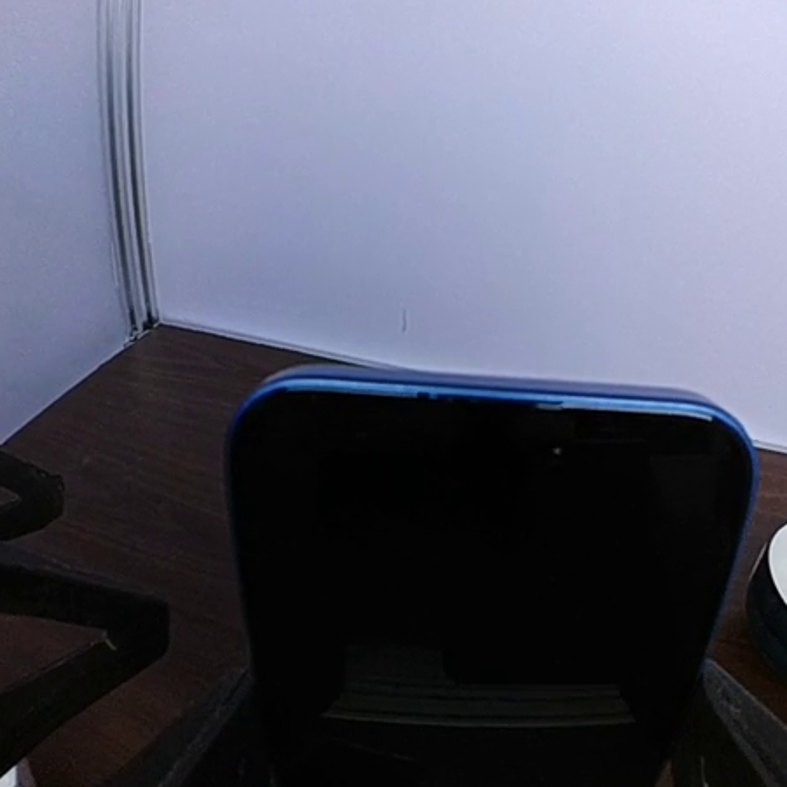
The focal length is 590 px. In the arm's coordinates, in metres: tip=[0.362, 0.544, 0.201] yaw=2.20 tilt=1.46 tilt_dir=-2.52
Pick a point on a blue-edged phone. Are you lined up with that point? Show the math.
Blue-edged phone: at (489, 562)
Spot straight below the gripper: (470, 701)
Error right in the picture: about 0.000 m
Error up in the picture: about 0.002 m
Picture right, in the arm's axes = (cos(yaw), sin(yaw)) = (cos(2.20), sin(2.20)) = (-0.589, 0.808)
Picture up, in the arm's axes = (-sin(yaw), cos(yaw)) = (-0.808, -0.589)
Move = error right * picture right + error up * picture up = 0.000 * (-0.589, 0.808) + 0.002 * (-0.808, -0.589) = (-0.002, -0.001) m
Goal = tip + move = (0.362, 0.544) + (-0.002, -0.001) = (0.360, 0.543) m
Distance to move = sqrt((-0.002)^2 + (-0.001)^2) = 0.002 m
Lined up (within 0.02 m)? 0.002 < 0.02, so yes
